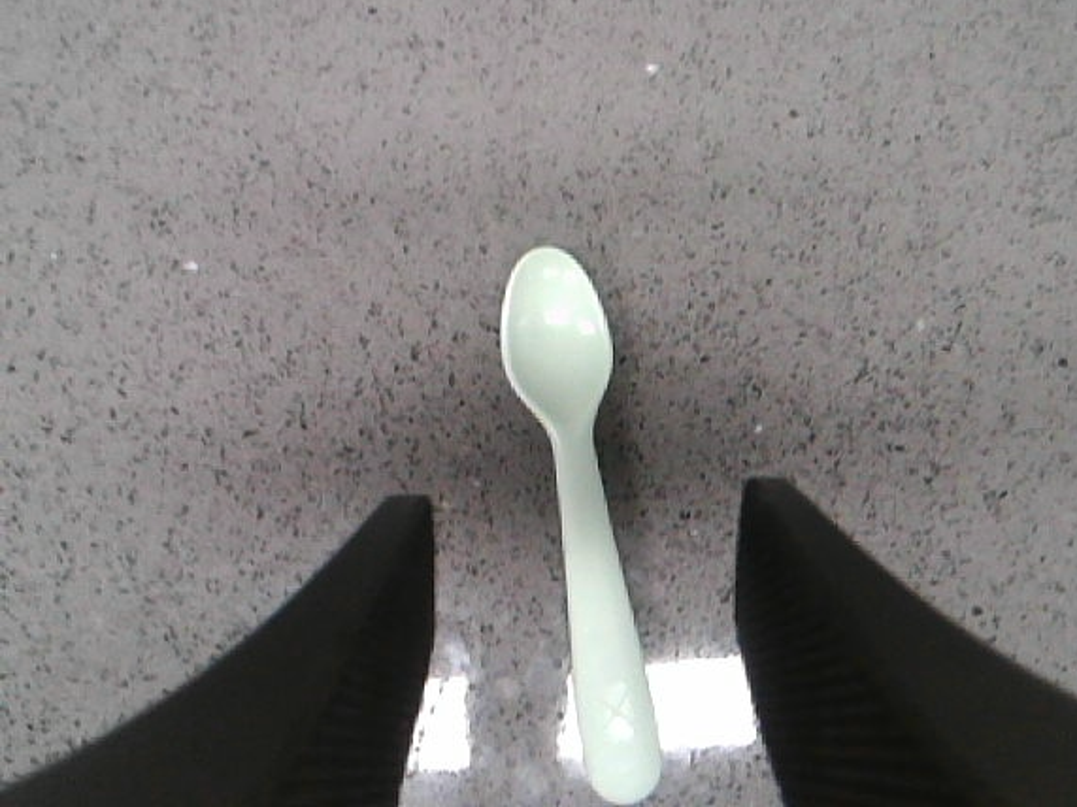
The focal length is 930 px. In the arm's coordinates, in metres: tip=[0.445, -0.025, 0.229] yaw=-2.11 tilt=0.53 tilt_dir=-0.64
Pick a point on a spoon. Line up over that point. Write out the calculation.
Spoon: at (555, 336)
Spot straight below the gripper: (537, 499)
Gap right in the image ≈ 0.004 m
Gap up in the image ≈ 0.048 m
Image right, in the arm's axes = (cos(yaw), sin(yaw)) = (cos(-2.11), sin(-2.11)) = (-0.513, -0.858)
Image up, in the arm's axes = (-sin(yaw), cos(yaw)) = (0.858, -0.513)
Move = gap right × image right + gap up × image up = 0.004 × (-0.513, -0.858) + 0.048 × (0.858, -0.513) = (0.039, -0.028) m
New position = tip + move = (0.445, -0.025) + (0.039, -0.028) = (0.484, -0.053) m
Length of the move = √(0.039² + (-0.028)²) = 0.048 m
Lined up before the move (within 0.02 m)? 0.048 ≥ 0.02, so no
